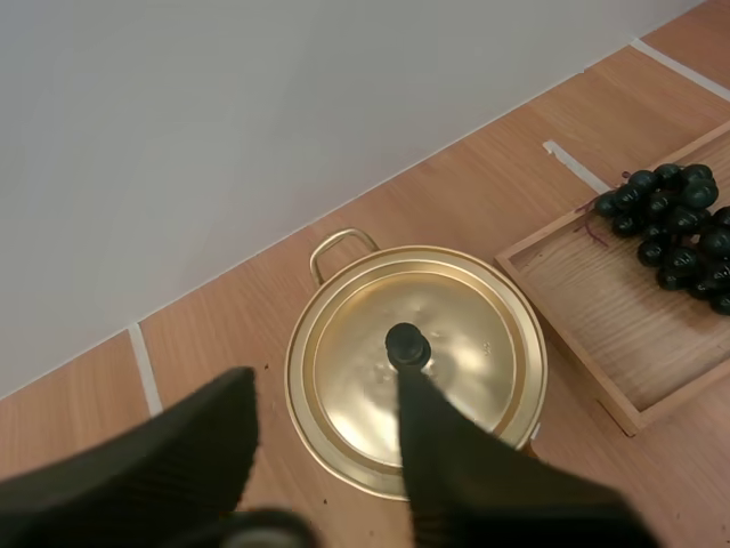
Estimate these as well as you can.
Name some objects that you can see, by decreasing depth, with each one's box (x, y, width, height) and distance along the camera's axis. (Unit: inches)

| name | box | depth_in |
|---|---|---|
| wooden tray | [496, 123, 234, 312] | 12.8 |
| dark grape bunch | [594, 164, 136, 151] | 12.6 |
| gold pot lid | [286, 228, 260, 271] | 11.5 |

